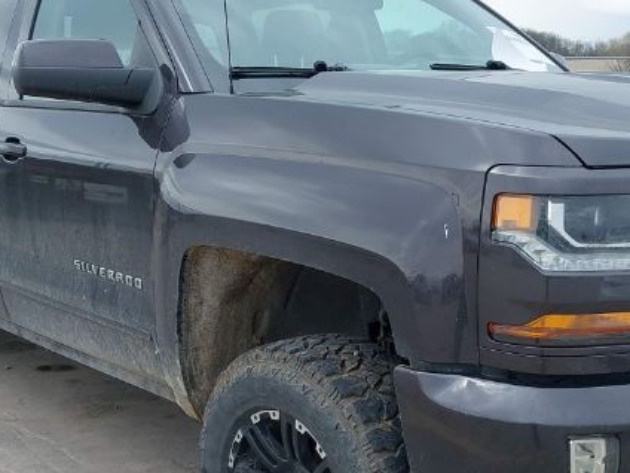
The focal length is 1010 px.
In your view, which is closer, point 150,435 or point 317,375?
point 317,375

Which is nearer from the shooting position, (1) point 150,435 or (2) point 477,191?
(2) point 477,191

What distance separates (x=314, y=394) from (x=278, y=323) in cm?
64

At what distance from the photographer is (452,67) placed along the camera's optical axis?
11.2ft

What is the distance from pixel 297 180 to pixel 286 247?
0.17 metres

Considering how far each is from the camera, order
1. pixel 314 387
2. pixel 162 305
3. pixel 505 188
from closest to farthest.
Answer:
pixel 505 188, pixel 314 387, pixel 162 305

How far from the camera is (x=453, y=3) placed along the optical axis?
3980 millimetres

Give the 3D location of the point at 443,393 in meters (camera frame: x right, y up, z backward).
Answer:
(0.26, -0.32, -2.06)

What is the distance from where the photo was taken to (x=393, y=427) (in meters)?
2.28

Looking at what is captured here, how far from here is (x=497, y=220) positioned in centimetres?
201

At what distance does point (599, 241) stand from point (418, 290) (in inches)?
15.2

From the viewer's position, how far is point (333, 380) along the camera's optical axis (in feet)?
7.78

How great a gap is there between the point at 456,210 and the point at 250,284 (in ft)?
3.19

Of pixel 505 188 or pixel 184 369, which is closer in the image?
pixel 505 188

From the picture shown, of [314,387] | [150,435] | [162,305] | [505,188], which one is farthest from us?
[150,435]

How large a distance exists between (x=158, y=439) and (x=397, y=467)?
220 cm

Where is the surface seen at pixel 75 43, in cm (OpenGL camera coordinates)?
(-68, 54, -295)

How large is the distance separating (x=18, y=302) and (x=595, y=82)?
2.25 meters

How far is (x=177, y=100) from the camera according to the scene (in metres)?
2.96

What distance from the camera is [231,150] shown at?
2.71 meters

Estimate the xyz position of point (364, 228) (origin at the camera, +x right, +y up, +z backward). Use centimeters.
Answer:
(11, 2, -225)

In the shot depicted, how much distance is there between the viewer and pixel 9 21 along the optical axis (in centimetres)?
407

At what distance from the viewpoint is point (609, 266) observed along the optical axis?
1.97 meters
